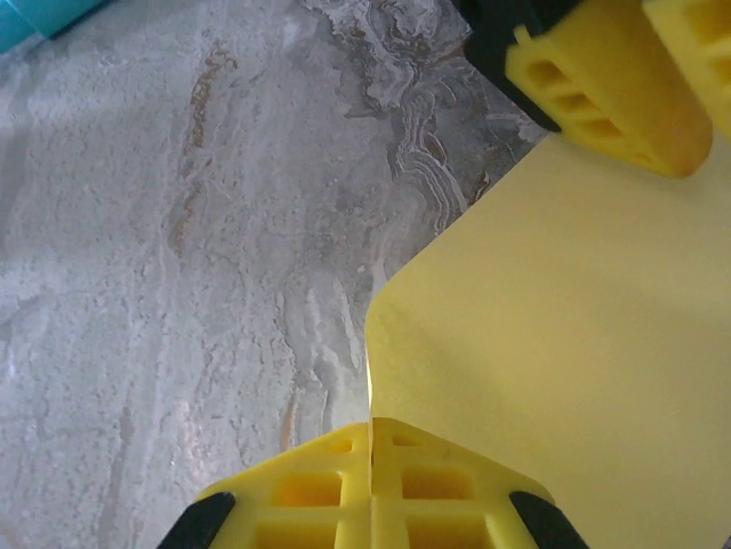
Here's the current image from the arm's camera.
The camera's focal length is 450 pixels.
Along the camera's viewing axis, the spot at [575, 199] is 6 in out.
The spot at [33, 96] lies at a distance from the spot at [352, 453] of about 11 in.
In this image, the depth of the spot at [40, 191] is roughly 8 in.
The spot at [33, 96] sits 9 in from the camera.
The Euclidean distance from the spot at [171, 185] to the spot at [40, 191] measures 3 in.
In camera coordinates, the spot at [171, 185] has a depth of 8 in.
